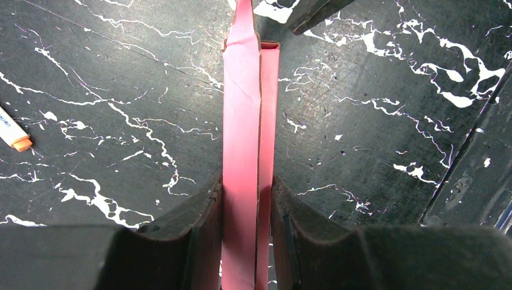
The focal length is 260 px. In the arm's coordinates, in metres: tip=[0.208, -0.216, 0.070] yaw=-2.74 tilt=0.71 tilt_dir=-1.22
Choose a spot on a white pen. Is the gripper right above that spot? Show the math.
White pen: at (13, 135)
Going straight down, the gripper lands at: (244, 158)
Gap right in the image ≈ -0.167 m
Gap up in the image ≈ 0.019 m
Image right, in the arm's axes = (cos(yaw), sin(yaw)) = (cos(-2.74), sin(-2.74)) = (-0.920, -0.391)
Image up, in the arm's axes = (-sin(yaw), cos(yaw)) = (0.391, -0.920)
Move = gap right × image right + gap up × image up = -0.167 × (-0.920, -0.391) + 0.019 × (0.391, -0.920) = (0.161, 0.048) m
Goal = tip + move = (0.208, -0.216) + (0.161, 0.048) = (0.369, -0.168) m
Distance to move = √(0.161² + 0.048²) = 0.168 m
Lined up (within 0.02 m)? 0.168 ≥ 0.02, so no
